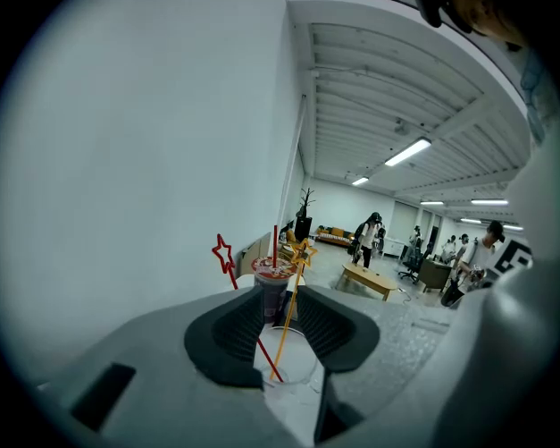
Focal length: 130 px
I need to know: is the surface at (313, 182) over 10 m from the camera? no
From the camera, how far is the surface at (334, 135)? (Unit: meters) 2.372 m
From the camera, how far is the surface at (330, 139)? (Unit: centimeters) 255.5 cm
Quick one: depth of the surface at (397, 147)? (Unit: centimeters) 196.8 cm
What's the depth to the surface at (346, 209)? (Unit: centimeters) 511.1 cm
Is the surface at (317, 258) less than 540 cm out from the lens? yes
